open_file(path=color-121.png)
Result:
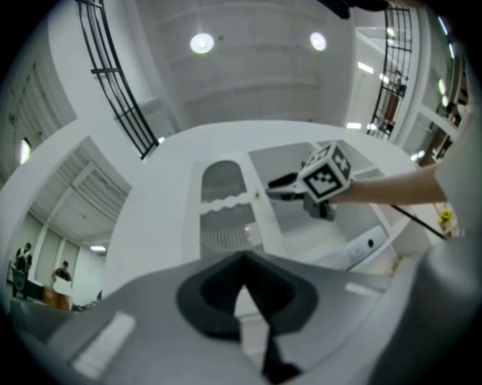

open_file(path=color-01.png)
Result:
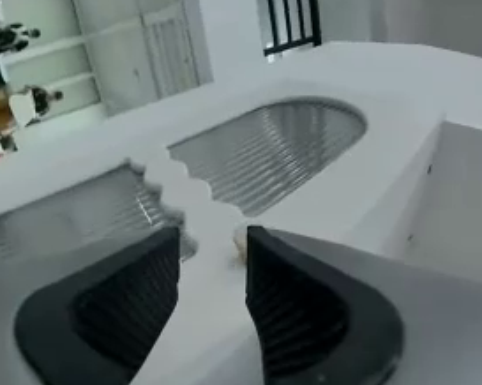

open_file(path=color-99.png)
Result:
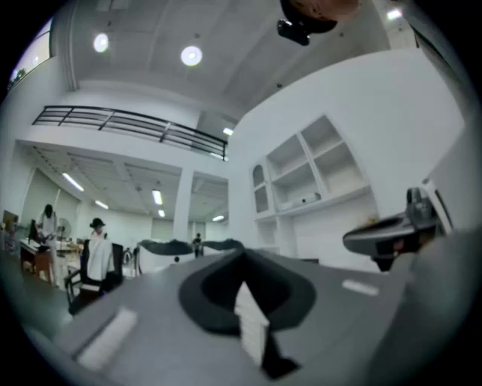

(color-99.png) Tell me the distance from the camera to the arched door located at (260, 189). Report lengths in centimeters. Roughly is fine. It's roughly 119 cm from the lens.
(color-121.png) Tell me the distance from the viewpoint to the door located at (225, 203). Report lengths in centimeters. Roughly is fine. The door located at (225, 203) sits about 40 cm away.
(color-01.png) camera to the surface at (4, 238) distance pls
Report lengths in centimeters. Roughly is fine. About 22 cm.
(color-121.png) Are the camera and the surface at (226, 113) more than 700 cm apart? no
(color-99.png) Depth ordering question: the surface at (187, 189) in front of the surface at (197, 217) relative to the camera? yes
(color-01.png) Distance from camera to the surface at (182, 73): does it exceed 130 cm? yes
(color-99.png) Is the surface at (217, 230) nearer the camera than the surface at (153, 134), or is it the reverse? Should be the surface at (153, 134).
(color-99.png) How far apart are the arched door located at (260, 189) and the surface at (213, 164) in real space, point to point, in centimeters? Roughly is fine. Around 156 cm.
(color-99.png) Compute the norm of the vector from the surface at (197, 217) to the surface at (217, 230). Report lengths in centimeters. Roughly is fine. I'd say 169 cm.
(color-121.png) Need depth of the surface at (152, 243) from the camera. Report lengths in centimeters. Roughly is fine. It's roughly 61 cm from the lens.
